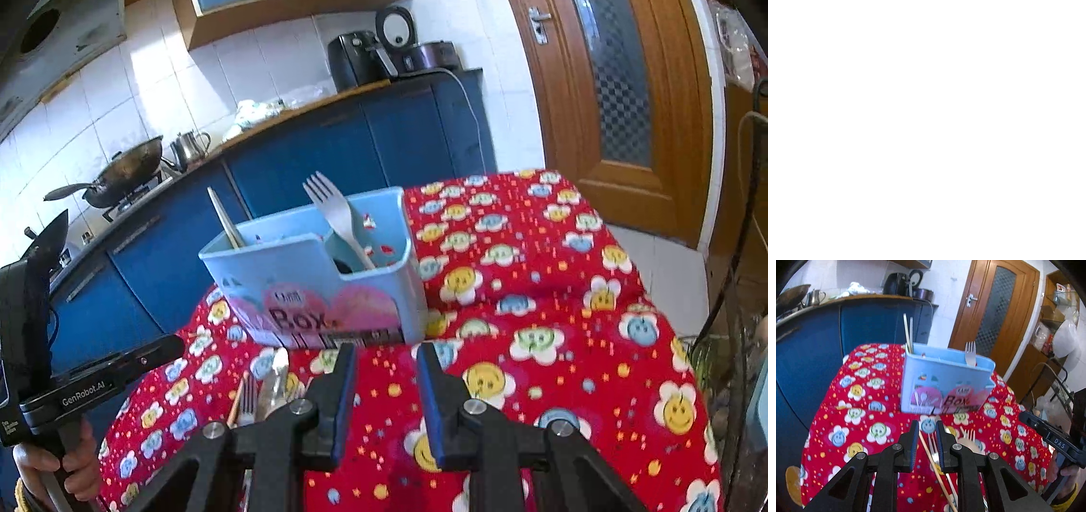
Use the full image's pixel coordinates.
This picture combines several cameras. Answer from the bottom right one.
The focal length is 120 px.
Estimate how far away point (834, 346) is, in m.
0.406
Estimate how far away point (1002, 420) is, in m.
0.248
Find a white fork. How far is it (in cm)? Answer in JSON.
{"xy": [970, 353], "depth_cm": 22.5}
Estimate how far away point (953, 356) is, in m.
0.227
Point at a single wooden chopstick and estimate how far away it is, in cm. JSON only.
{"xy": [934, 465], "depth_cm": 15.5}
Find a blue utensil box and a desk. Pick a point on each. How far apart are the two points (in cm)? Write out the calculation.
Blue utensil box: pixel (946, 384), depth ≈ 18.5 cm
Desk: pixel (857, 415), depth ≈ 18.6 cm
Offset in the image plane ≈ 16.5 cm
Depth offset = 18.6 - 18.5 = 0.1 cm
Distance = sqrt(offset in the image plane^2 + depth offset^2) = sqrt(16.5^2 + 0.1^2) = 16.5 cm
